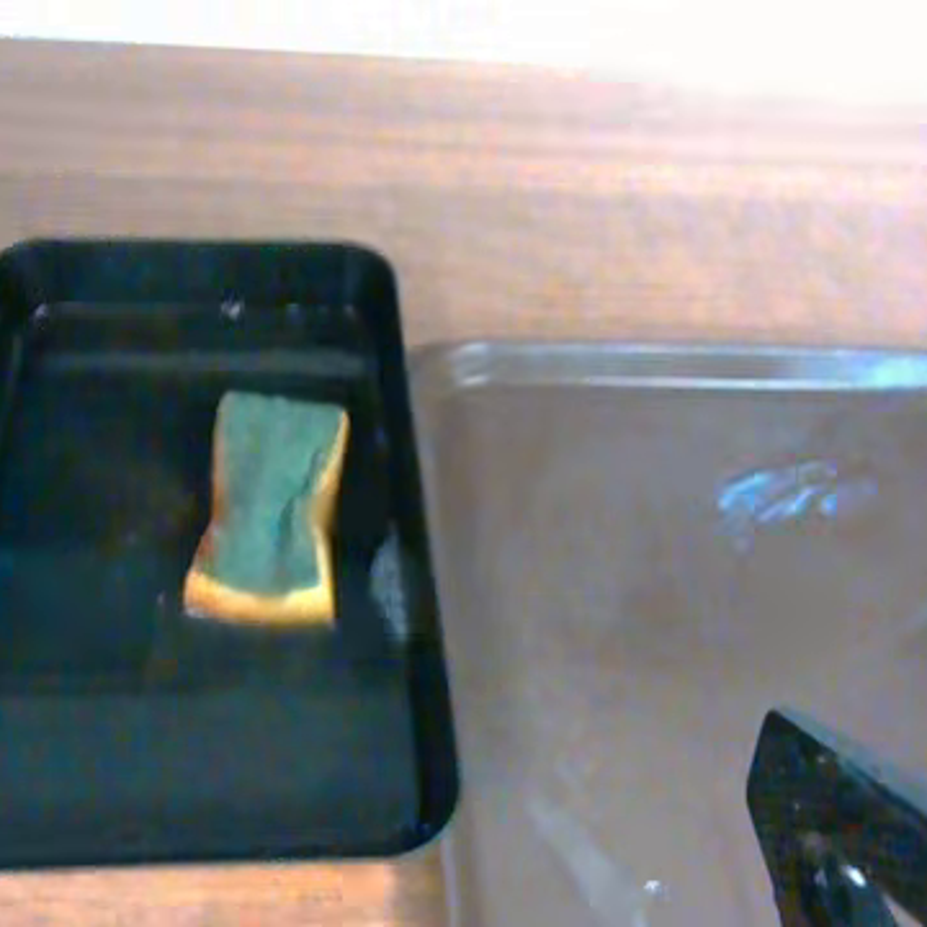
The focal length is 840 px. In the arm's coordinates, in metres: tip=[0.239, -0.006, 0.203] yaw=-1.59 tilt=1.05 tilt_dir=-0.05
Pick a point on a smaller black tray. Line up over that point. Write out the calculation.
Smaller black tray: pixel (163, 539)
Spot straight below the gripper: below the picture
Gap right in the picture ~ -0.062 m
Gap up in the picture ~ 0.141 m
Picture right, in the arm's axes = (cos(yaw), sin(yaw)) = (cos(-1.59), sin(-1.59)) = (-0.019, -1.000)
Picture up, in the arm's axes = (-sin(yaw), cos(yaw)) = (1.000, -0.019)
Move = gap right * picture right + gap up * picture up = -0.062 * (-0.019, -1.000) + 0.141 * (1.000, -0.019) = (0.142, 0.059) m
New position = tip + move = (0.239, -0.006) + (0.142, 0.059) = (0.381, 0.053) m
Length of the move = sqrt(0.142**2 + 0.059**2) = 0.154 m
Already lined up (within 0.02 m)? 0.154 >= 0.02, so no
